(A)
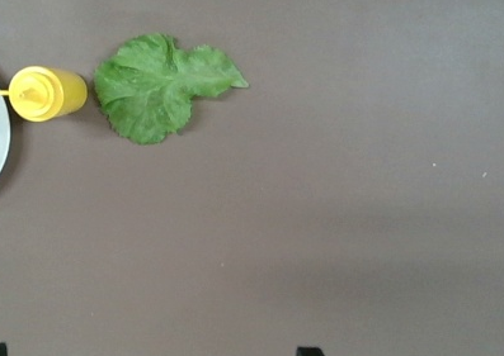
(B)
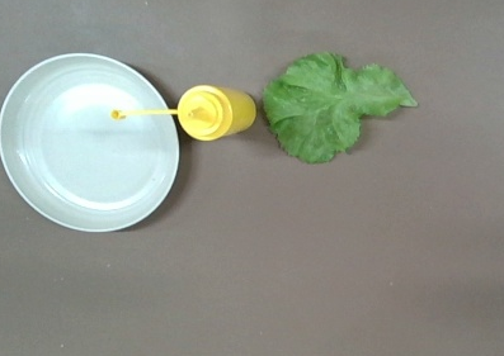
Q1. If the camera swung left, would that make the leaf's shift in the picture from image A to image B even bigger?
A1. Yes.

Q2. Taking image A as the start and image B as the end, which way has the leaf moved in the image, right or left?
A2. Right.

